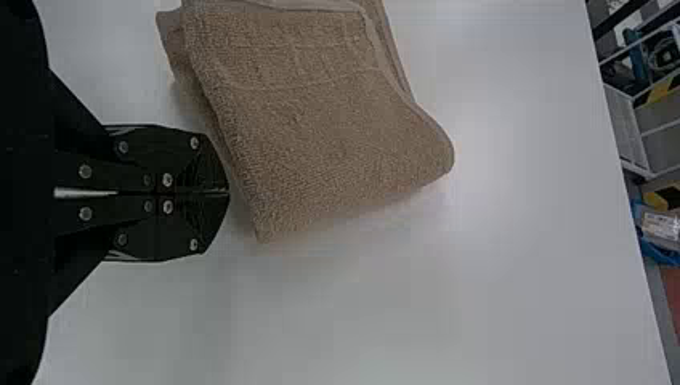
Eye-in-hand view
Q: Which of the spot at pixel <321, 206> and the spot at pixel <578, 267> is at the front, depth-wise?
A: the spot at pixel <578, 267> B: the spot at pixel <321, 206>
A: B
Q: camera to the spot at pixel <257, 204> distance pls
A: 21cm B: 13cm
A: A
Q: Depth estimate for the spot at pixel <478, 275>, please.
A: 17cm B: 6cm C: 29cm D: 10cm
A: C
Q: what depth is the spot at pixel <599, 93> at
A: 27cm B: 84cm C: 15cm D: 48cm
A: D
Q: Where along the depth axis is the spot at pixel <242, 286>, counting from the camera?
A: 41cm B: 22cm
A: B
